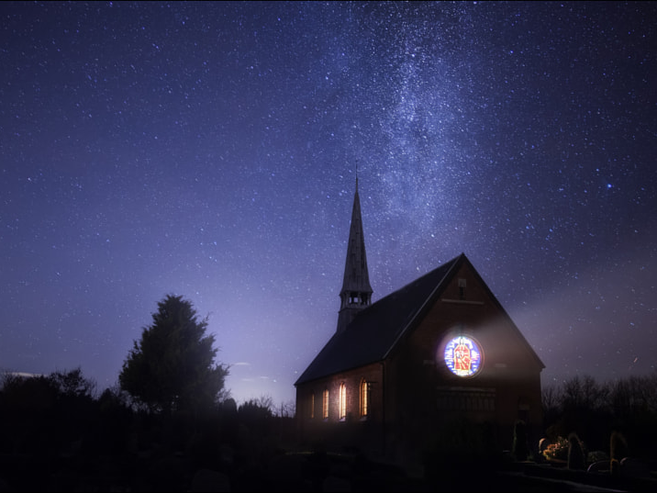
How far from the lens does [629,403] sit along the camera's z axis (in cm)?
6773

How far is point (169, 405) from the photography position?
3428cm

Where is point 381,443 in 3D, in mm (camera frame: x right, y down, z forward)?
(2758, 10336, 31074)

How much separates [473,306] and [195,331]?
16632 millimetres

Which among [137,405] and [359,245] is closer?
[137,405]

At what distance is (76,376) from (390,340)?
1698 cm

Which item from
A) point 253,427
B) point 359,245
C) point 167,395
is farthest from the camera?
point 359,245

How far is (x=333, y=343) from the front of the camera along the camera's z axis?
51.1 m

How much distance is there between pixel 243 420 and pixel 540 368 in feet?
55.1

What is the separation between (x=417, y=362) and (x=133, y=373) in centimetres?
1648

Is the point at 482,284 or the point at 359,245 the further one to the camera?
the point at 359,245

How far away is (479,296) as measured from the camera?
34.4 m

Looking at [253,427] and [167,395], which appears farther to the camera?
[167,395]

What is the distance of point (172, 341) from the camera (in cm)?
3478

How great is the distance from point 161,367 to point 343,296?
24.5 metres

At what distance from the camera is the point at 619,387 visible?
234ft

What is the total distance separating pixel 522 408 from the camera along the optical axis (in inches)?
1275

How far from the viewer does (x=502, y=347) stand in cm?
3341

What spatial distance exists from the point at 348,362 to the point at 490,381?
998 cm

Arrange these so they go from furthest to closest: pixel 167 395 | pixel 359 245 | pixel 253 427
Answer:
pixel 359 245 > pixel 167 395 > pixel 253 427

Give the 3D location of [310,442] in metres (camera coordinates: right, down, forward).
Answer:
(-1.32, 14.47, 43.57)

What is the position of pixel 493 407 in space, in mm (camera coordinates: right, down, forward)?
(8818, 8614, 31960)

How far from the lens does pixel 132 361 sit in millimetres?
35062
